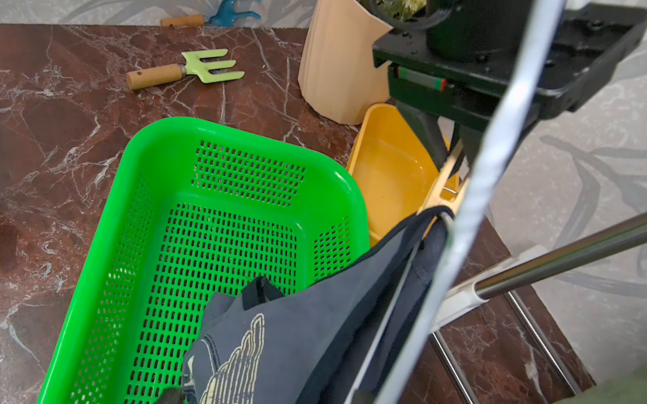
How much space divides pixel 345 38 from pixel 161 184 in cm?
30.3

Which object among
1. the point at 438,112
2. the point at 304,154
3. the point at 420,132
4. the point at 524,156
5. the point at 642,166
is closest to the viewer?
the point at 438,112

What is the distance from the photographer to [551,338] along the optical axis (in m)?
0.567

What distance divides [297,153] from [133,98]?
10.26 inches

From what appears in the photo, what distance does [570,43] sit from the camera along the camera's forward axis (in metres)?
0.170

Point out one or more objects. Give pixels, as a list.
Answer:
- white hanger [471, 223]

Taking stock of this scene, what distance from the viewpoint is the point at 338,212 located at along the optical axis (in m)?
0.412

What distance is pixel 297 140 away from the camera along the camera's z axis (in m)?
0.544

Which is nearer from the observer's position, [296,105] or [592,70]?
[592,70]

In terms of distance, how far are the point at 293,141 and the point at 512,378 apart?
1.427 ft

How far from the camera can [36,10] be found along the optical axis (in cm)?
47.7

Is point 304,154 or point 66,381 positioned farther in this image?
point 304,154

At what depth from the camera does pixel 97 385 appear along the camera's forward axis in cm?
24.9

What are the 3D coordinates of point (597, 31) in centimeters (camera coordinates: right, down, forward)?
(11.6, -6.9, 17.2)

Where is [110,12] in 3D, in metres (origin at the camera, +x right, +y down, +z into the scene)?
(-0.372, -0.310, 0.541)

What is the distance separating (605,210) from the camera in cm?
54.6

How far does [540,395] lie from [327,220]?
1.210 feet

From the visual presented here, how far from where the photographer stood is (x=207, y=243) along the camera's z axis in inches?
15.39
